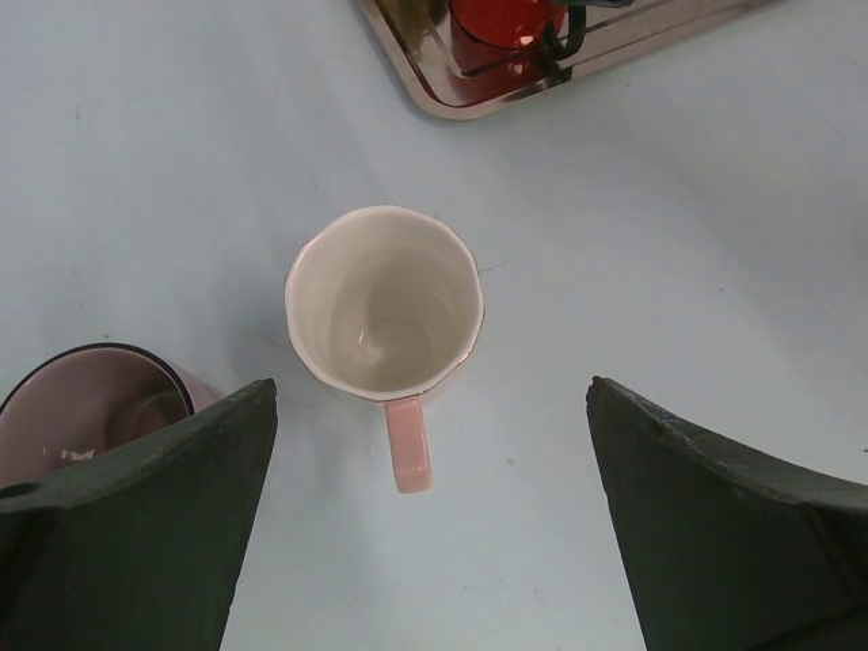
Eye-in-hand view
Along the camera's viewing axis, the red mug @ (502, 23) is 37.3 centimeters out.
The sideways correction needed to align the end effector with the red mug @ (502, 23) is 4.8 centimeters to the right.
The TCP must translate sideways to align with the cream mug @ (384, 290), by 2.7 centimeters to the left.
Moving straight along its axis, the tool tip reaches the level of the cream mug @ (384, 290) after 12.0 centimeters.
